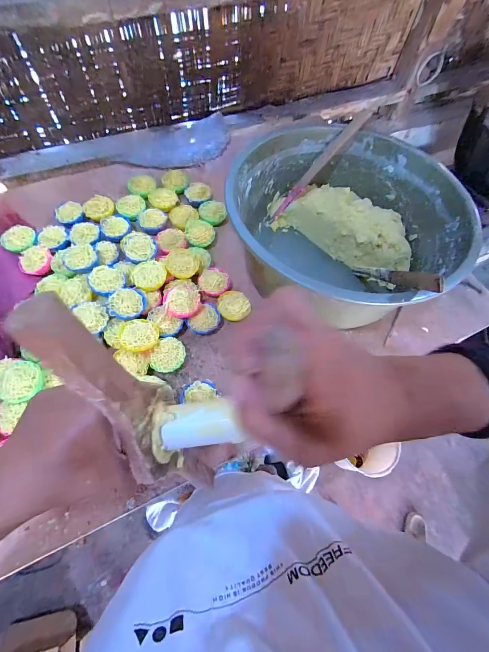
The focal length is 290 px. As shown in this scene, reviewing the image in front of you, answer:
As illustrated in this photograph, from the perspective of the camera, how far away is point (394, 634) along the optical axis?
0.547 ft

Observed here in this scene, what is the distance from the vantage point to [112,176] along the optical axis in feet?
2.191

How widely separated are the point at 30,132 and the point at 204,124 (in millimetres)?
438

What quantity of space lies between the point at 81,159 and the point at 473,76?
131.7cm

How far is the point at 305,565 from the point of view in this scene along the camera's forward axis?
0.226 meters

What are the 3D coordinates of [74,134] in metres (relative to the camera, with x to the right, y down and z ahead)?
(-0.443, -0.500, 0.763)

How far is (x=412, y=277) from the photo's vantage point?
0.409m

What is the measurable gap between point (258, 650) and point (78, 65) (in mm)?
1014

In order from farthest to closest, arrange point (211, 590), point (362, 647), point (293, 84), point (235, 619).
1. point (293, 84)
2. point (211, 590)
3. point (235, 619)
4. point (362, 647)

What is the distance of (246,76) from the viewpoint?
2.625 feet

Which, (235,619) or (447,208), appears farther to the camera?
(447,208)

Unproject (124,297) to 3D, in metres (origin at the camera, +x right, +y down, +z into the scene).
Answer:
(-0.203, -0.048, 0.492)

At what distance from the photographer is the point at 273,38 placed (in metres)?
0.752

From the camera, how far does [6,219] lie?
0.590 metres

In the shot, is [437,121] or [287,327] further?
[437,121]

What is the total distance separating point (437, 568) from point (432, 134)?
1347 mm

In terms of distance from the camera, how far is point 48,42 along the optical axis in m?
0.627

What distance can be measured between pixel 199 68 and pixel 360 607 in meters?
1.014

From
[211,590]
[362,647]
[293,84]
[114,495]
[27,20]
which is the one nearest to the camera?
[362,647]

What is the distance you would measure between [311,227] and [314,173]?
0.361 ft

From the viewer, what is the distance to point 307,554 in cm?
23.3

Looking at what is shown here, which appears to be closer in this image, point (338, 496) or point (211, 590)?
point (211, 590)

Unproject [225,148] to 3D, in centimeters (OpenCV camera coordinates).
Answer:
(-5.0, -46.0, 75.9)
